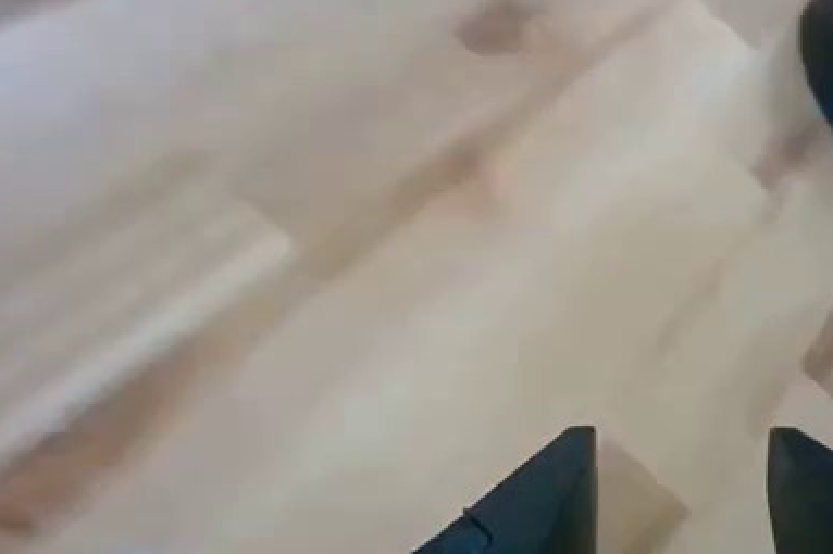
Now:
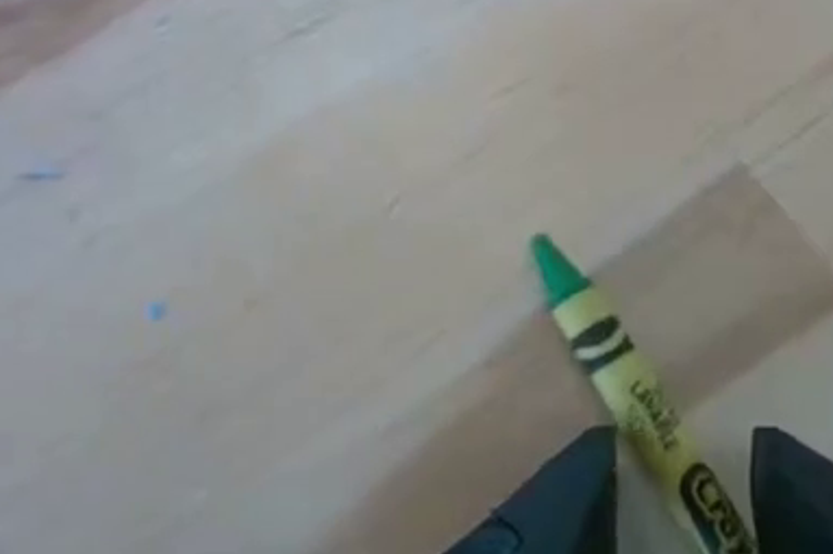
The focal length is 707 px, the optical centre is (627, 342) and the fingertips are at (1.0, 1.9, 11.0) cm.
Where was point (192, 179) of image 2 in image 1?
[253, 529]
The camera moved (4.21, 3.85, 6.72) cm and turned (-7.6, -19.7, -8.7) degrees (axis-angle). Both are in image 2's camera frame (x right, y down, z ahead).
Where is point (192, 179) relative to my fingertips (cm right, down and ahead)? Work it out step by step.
In image 1: (253, 529)
Lens distortion: small
Corrected for the turn = (253, 529) rotated by (7.6, 19.7, 8.7) degrees = (516, 383)
Disparity in x = 516 - 192 = 324 px
Pixels from centre = 516 - 627 = -111 px
Depth = (focal length * move right - pixels from centre * move ahead) / disparity = (707 * 4.21 - (-111) * 6.72) / 324 = (2976.47 - (-745.92)) / 324 = 3722.39 / 324 = 11.5 cm
Right of the camera = (x - centre x) * depth / focal length = (192 - 627) * 11.5 / 707 = -7.1 cm
Down from the camera = (y - centre y) * depth / focal length = (179 - 342) * 11.5 / 707 = -2.7 cm
Offset = (right, down, depth) - fingertips = (-7.1, -2.7, 11.5) - (1.0, 1.9, 11.0) = (-8.1, -4.6, 0.5) cm
Between the fingers? no
